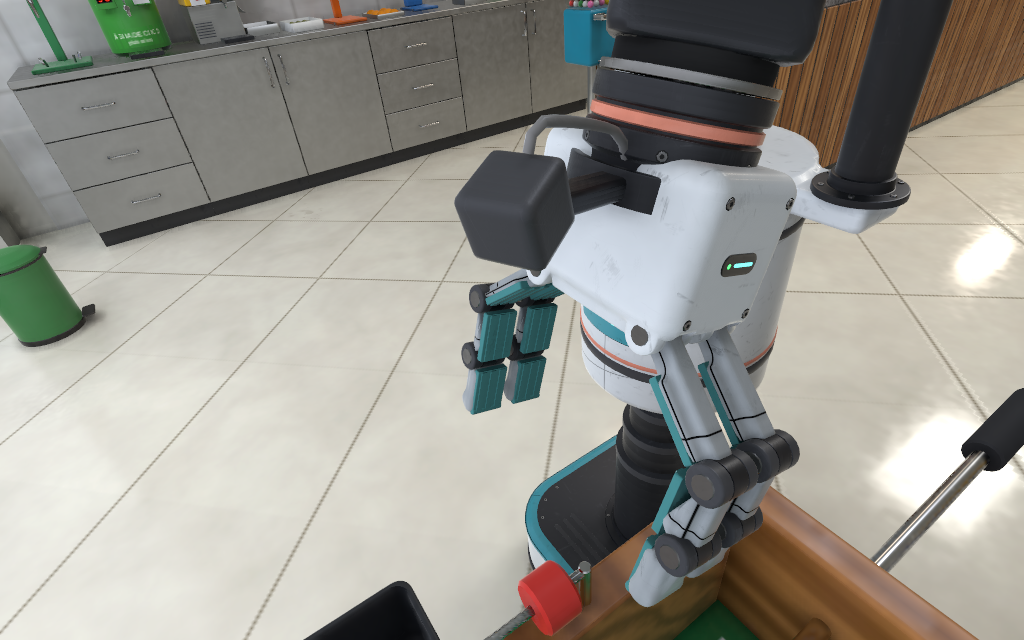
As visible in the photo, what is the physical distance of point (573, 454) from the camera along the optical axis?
5.176ft

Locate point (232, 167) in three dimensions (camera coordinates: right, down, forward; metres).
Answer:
(-1.677, -0.915, 3.210)

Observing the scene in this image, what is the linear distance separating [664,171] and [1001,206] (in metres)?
3.36

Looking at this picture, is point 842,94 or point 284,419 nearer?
point 284,419

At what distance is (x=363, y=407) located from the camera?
1817 mm

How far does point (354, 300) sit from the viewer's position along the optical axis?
238.0 centimetres

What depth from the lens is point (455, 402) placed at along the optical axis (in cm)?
179.8

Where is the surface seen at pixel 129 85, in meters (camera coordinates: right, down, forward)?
(-1.984, -1.216, 2.775)

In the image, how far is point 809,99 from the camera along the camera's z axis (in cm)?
266.7

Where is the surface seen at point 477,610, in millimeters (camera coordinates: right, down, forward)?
(-80, 670, 1235)

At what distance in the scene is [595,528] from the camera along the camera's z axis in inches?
45.58

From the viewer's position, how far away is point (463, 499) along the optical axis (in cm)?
148.3

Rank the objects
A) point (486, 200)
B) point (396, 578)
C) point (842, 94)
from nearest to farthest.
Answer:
point (486, 200) < point (396, 578) < point (842, 94)

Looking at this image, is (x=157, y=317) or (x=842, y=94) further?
(x=842, y=94)

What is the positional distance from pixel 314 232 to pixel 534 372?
2964 mm

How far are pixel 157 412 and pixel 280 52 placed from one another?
2223 millimetres

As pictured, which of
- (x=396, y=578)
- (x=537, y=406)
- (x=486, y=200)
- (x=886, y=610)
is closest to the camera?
(x=486, y=200)

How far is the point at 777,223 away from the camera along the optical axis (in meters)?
0.18

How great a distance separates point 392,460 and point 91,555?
81.8cm

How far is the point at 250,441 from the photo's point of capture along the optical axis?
1733mm

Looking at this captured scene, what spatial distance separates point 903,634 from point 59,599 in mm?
1788

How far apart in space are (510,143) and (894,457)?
10.552ft
